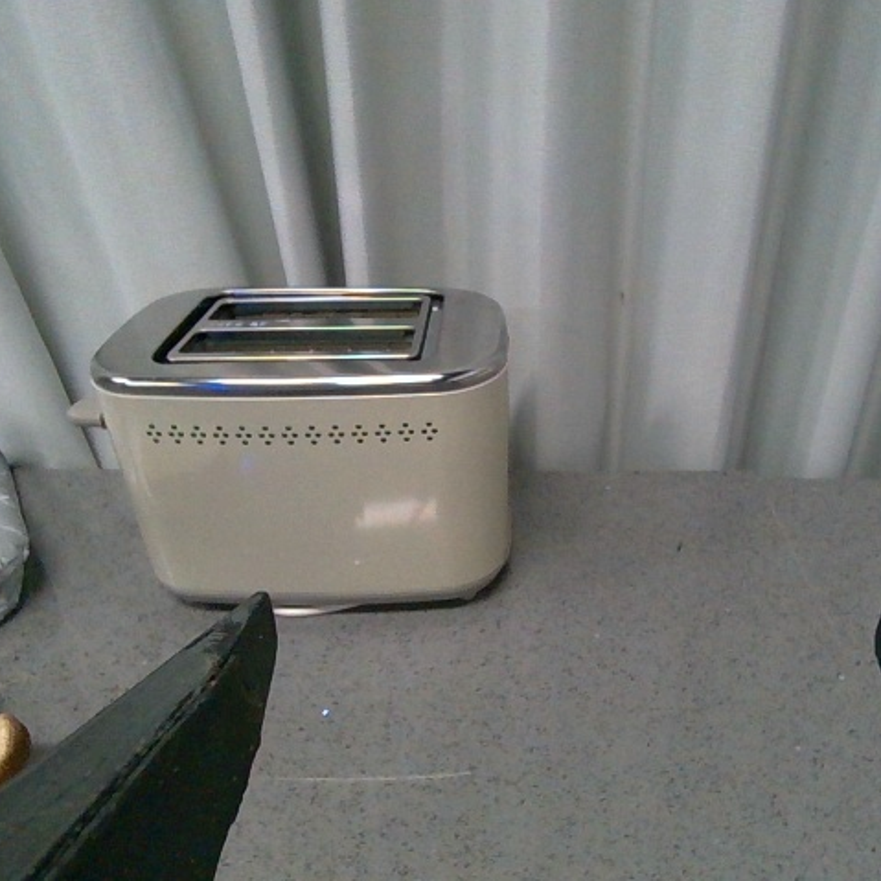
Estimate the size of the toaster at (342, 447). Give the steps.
Actual size ≈ 23.4 cm
Edge pixels: (117, 450), (507, 445)
Size in pixels = √((507 − 117)² + (450 − 445)²) = 390 px
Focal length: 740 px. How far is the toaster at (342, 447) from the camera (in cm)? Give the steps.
Depth = focal length × actual size / size in pixels = 740 × 23.4 / 390 = 44.4 cm
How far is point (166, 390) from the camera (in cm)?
40.6
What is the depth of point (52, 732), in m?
0.420
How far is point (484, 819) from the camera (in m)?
0.371
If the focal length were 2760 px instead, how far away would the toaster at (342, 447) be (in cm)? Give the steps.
Depth = focal length × actual size / size in pixels = 2760 × 23.4 / 390 = 165.6 cm
